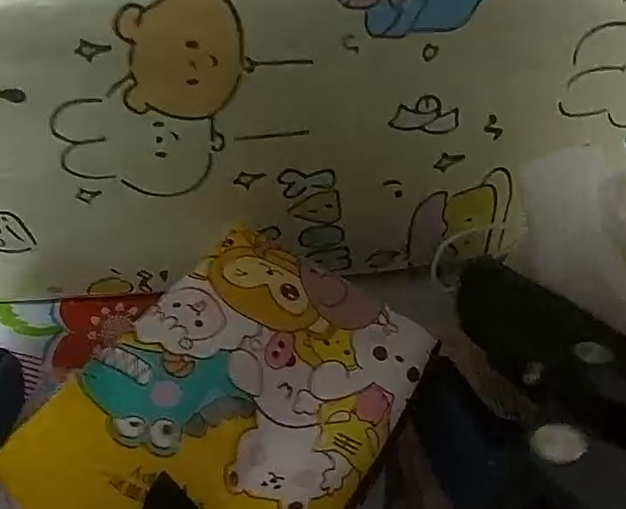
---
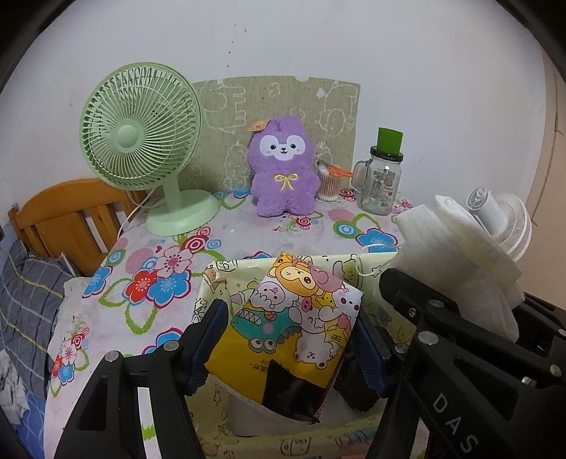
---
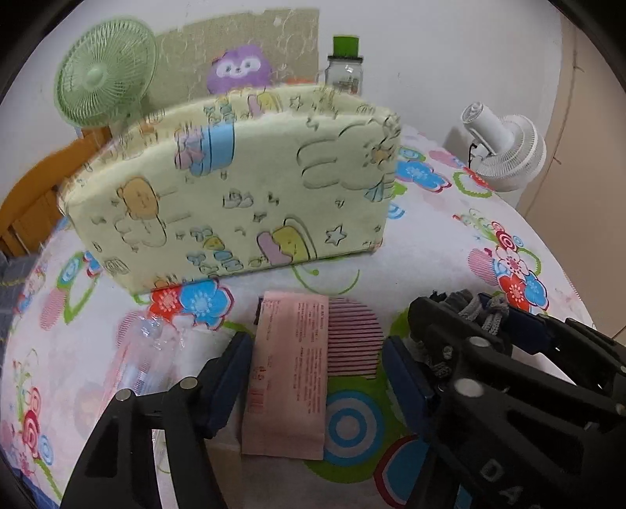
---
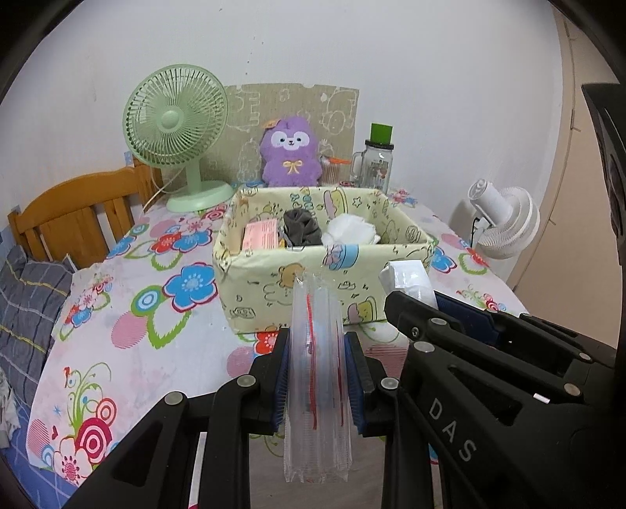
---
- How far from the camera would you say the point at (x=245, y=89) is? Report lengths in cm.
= 46.7
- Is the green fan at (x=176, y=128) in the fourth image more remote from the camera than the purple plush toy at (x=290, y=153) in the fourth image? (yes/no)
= No.
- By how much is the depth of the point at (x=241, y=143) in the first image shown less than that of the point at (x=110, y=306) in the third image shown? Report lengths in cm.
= 4.5
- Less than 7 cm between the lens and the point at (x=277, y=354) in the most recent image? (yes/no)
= No.
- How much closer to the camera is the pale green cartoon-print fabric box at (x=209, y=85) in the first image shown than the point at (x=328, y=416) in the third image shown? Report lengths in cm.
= 2.1
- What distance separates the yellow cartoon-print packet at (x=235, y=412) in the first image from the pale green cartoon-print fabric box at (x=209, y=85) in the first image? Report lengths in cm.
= 5.2
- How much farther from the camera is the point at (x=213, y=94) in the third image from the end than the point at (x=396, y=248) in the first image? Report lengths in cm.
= 24.0
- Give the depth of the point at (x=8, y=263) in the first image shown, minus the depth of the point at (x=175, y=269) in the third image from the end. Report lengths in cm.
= -20.4
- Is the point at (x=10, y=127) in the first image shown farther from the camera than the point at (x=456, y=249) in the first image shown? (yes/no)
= No.
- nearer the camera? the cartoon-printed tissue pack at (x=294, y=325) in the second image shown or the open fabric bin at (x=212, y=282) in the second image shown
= cartoon-printed tissue pack
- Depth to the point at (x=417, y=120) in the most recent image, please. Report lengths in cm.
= 57.7
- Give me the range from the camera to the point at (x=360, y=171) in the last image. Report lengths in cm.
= 55.5
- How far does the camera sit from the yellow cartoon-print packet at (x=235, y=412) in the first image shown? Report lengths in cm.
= 8.2
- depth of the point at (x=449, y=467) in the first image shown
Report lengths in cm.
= 8.5
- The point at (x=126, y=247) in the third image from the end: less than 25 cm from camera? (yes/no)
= No.
